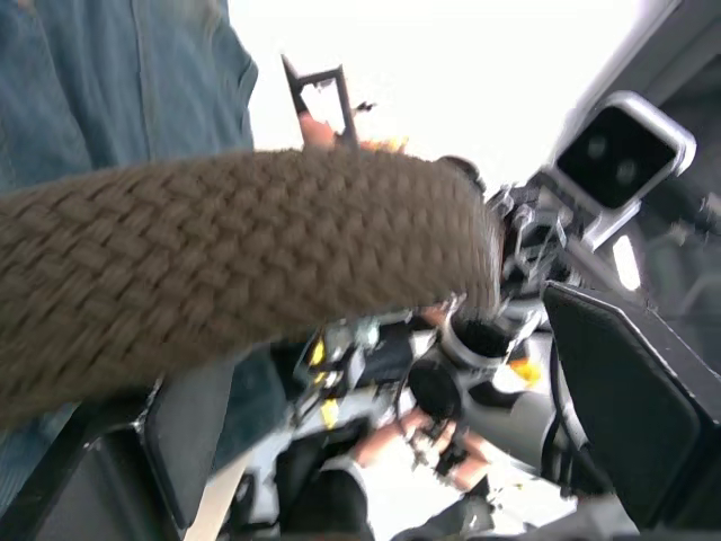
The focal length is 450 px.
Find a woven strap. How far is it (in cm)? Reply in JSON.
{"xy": [225, 247], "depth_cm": 6.6}
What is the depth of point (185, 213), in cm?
6.8
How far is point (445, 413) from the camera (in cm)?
38.4
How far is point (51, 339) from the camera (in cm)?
6.2
